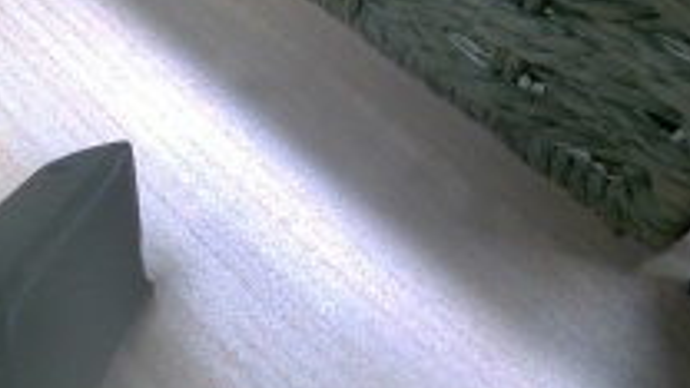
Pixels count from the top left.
Question: farther from camera: the spot at pixel 396,290 than the spot at pixel 602,87? Reply YES or NO.
Answer: YES.

Question: Estimate the camera's range to the spot at pixel 267,273. (in cm) Leave out the unit.
Answer: 13.3

Question: I'm wondering how far the spot at pixel 346,227 is from the spot at pixel 383,87. (in cm) Leave out the unit.
Answer: 3.1

Question: How far does the spot at pixel 346,227 lie from the point of view of this shot? (in cm) Leave out the unit.
Answer: 13.5

Question: need distance the spot at pixel 399,310 to the spot at pixel 396,290
(in cm) Leave out the unit.
Answer: 0.4

Question: depth of the spot at pixel 399,310
(in cm) Leave out the unit.
Answer: 12.9

